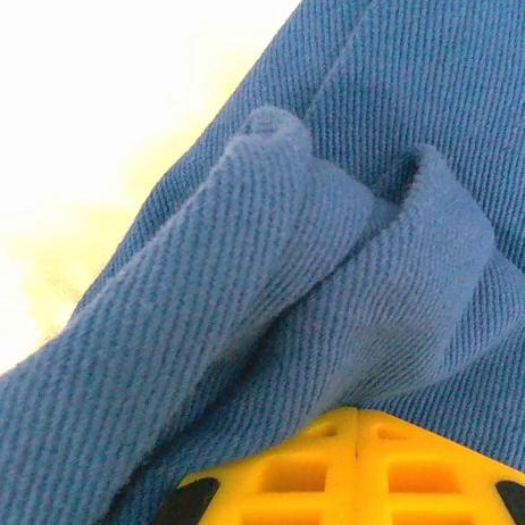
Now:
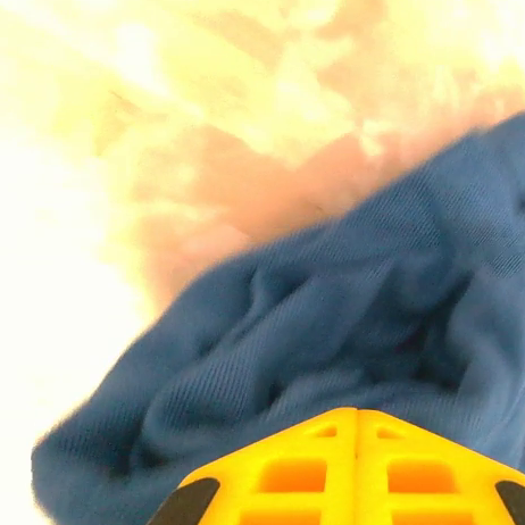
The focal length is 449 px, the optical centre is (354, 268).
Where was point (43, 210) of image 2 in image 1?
out of view
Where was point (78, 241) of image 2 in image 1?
out of view
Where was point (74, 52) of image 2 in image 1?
out of view
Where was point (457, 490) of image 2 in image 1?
on the gripper
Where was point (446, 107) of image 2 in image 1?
out of view
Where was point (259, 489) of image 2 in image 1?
on the gripper
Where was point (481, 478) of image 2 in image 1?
on the gripper
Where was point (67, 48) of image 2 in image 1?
out of view
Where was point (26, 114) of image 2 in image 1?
out of view
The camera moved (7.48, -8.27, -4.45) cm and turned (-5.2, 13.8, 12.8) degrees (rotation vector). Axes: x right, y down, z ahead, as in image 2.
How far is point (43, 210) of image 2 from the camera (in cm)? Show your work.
Same point in image 1: out of view, so can't triangulate
Depth ~ 13.3 cm
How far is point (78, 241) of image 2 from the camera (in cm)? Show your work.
Same point in image 1: out of view, so can't triangulate
Depth ~ 14.0 cm
